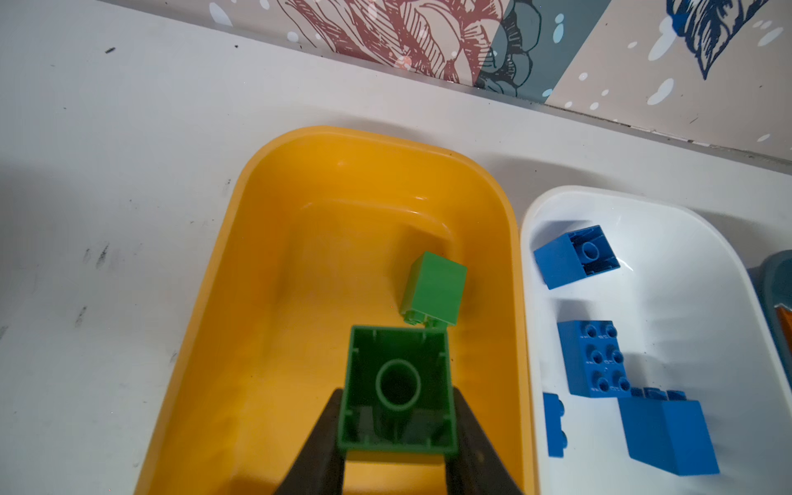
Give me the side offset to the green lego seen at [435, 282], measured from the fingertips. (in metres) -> 0.029 metres right
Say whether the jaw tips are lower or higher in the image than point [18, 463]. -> higher
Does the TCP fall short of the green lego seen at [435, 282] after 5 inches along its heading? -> no
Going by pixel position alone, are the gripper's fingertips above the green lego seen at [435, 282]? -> no
